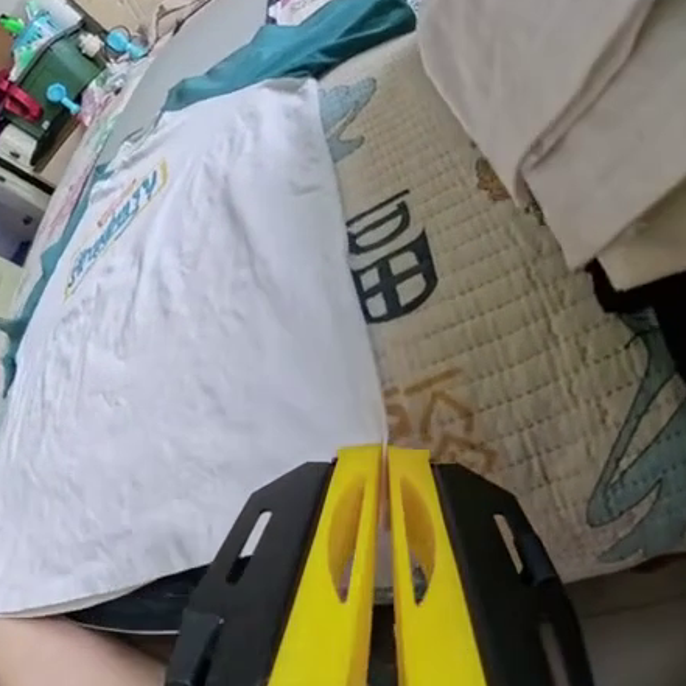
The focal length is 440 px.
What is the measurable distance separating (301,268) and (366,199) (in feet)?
0.27

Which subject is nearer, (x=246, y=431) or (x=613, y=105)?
(x=613, y=105)

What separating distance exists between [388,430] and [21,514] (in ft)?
1.78

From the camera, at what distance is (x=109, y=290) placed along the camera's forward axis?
54.3 centimetres

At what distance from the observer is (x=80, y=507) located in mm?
384

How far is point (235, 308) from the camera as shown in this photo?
35.4 centimetres

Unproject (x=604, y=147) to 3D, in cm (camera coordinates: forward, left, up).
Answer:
(11.9, -7.8, 6.6)

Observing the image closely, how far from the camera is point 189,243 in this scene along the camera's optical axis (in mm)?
454

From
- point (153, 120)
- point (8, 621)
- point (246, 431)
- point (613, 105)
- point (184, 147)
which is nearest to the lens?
point (613, 105)

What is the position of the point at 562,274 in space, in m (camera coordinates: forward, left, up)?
(0.245, -0.128, 0.046)

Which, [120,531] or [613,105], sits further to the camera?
[120,531]

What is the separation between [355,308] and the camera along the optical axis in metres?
0.30

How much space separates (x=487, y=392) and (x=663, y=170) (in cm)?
16.9

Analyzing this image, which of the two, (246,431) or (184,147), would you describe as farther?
(184,147)

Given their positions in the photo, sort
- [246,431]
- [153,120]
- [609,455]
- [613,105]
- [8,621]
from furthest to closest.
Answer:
[153,120] > [8,621] > [246,431] > [609,455] > [613,105]

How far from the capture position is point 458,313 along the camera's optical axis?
0.887 feet

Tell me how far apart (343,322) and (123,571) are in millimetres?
275

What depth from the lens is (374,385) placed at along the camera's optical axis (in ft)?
0.91

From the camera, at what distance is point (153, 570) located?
0.961 ft

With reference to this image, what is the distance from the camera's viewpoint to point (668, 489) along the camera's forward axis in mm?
198

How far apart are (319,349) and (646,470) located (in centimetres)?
21.8

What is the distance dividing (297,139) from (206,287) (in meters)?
0.19

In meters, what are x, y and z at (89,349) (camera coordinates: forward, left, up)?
(0.513, 0.320, 0.007)
